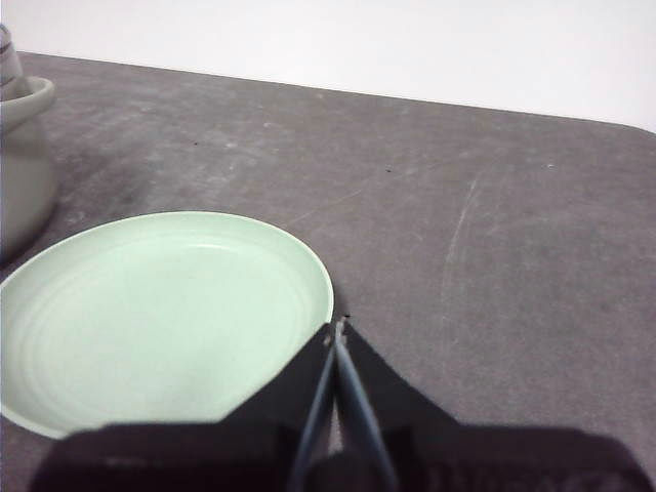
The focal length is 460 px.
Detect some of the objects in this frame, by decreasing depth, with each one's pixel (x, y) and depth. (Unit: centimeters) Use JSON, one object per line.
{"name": "gray pot", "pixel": [28, 180], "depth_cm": 31.3}
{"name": "light green plate", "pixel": [173, 316], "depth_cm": 29.8}

